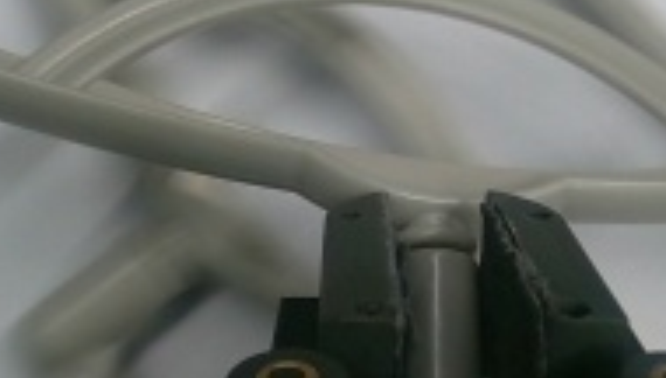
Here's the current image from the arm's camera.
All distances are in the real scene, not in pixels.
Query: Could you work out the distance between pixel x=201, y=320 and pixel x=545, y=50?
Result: About 8.6cm
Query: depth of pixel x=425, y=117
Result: About 14.8cm
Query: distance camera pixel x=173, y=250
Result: About 13.7cm
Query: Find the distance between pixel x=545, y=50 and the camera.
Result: About 15.4cm
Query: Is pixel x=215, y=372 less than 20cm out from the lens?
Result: Yes
